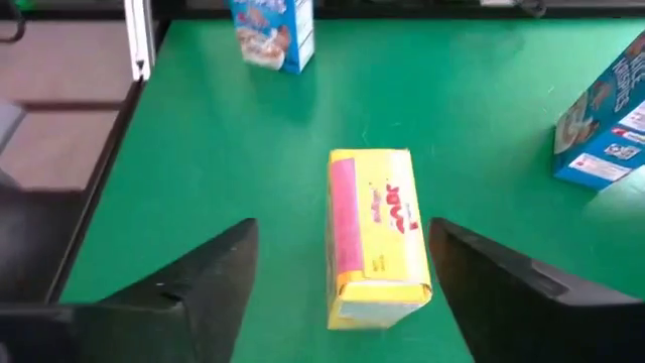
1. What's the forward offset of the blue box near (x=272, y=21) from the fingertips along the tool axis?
0.257 metres
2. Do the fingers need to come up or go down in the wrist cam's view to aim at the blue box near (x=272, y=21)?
Up
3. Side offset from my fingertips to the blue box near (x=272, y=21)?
Left by 0.058 metres
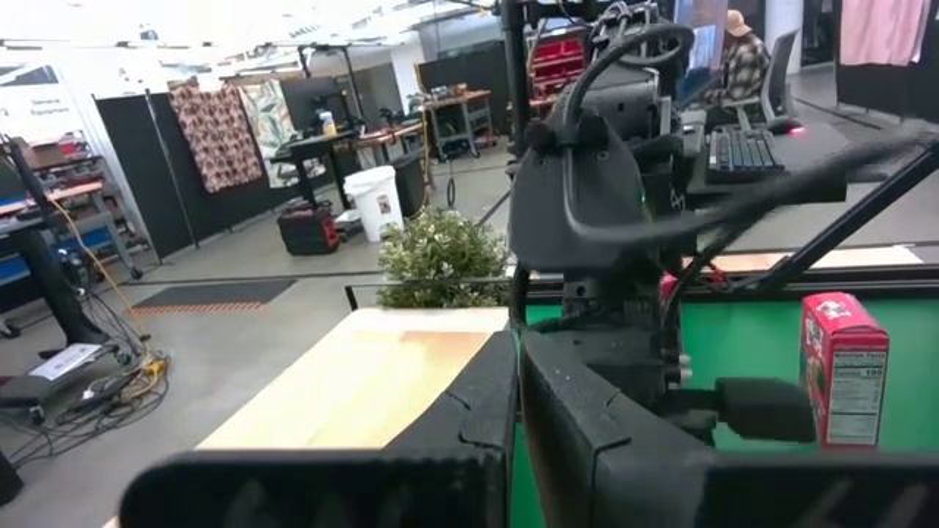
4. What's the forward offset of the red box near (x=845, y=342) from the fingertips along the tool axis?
0.247 metres
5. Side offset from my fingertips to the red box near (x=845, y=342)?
Right by 0.294 metres
